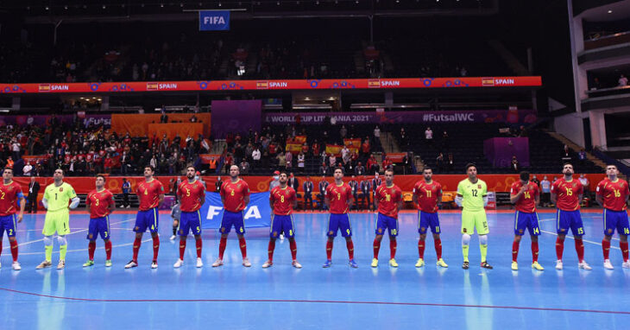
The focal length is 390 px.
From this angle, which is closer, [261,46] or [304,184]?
[304,184]

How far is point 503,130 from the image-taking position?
29.0 metres

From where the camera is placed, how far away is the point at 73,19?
3959 cm

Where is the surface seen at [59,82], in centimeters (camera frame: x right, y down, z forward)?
(-2226, -719, 3372)

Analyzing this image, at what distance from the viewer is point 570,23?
29.1 m

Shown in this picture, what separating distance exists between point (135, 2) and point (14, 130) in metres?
17.8

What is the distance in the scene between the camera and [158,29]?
42.0 m

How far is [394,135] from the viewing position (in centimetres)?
3102

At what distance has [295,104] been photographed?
36.6 metres

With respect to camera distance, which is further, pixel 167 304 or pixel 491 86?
pixel 491 86

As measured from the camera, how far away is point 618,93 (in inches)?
1069

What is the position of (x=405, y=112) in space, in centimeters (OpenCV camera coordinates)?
(776, -449, 3325)

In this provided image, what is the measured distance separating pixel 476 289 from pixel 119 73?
37.0m

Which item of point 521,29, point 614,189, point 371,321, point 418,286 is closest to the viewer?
point 371,321

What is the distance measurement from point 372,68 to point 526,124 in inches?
540

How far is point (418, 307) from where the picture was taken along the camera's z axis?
5.98 meters

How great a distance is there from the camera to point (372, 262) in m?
9.00

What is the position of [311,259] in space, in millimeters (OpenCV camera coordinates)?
(-75, 2339, 9562)

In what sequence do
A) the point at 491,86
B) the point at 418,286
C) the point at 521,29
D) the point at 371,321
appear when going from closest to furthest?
1. the point at 371,321
2. the point at 418,286
3. the point at 491,86
4. the point at 521,29

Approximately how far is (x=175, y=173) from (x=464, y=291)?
21.2m

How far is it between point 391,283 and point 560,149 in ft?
86.2

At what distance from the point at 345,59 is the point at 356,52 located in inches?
70.1

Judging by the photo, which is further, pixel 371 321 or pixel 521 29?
pixel 521 29
